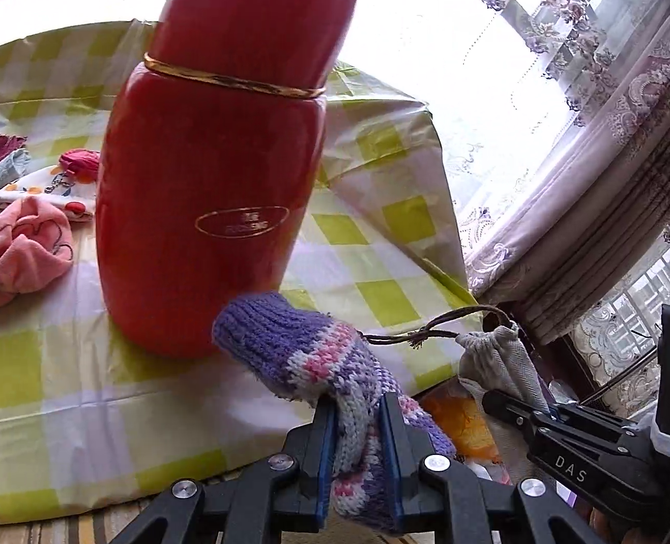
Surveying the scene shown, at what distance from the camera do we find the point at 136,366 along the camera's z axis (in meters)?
0.172

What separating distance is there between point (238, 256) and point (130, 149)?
7.3 centimetres

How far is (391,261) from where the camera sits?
373 mm

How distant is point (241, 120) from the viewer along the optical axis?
112 mm

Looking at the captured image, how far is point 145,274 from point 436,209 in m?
0.345

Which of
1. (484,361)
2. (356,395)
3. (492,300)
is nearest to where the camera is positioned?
(356,395)

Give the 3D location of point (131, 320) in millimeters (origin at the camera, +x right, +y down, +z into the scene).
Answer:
(-122, 24, 161)

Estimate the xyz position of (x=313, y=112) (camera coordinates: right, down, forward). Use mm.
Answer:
(-11, -74, 134)

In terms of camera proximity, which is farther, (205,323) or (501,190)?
(501,190)

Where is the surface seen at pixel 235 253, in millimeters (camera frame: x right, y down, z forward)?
(-46, -9, 144)

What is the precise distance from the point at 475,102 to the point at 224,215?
0.886 metres

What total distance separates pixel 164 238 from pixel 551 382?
193.6 centimetres

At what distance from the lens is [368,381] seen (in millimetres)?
109

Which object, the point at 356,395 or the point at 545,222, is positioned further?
the point at 545,222

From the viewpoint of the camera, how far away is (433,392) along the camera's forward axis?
305 mm

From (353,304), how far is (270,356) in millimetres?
192

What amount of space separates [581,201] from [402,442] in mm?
1206

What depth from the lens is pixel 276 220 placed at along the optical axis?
14.9 centimetres

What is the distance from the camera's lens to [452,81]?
27.49 inches

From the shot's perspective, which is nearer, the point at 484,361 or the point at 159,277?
the point at 159,277

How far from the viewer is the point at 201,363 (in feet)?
0.639

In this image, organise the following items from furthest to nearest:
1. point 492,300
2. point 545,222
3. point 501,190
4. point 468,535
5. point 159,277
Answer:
point 492,300
point 501,190
point 545,222
point 159,277
point 468,535

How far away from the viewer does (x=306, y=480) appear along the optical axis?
0.219ft
